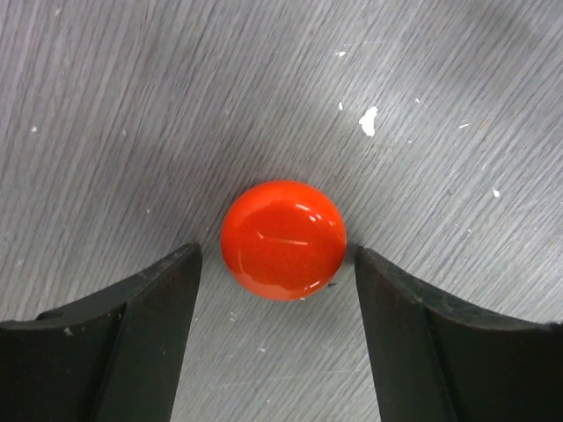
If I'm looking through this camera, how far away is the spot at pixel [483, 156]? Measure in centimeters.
14

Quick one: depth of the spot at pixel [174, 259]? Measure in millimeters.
120

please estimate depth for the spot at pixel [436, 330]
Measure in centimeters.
7

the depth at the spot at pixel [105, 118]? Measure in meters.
0.13

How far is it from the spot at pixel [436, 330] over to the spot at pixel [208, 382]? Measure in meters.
0.14

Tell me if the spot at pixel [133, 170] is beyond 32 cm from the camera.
nope

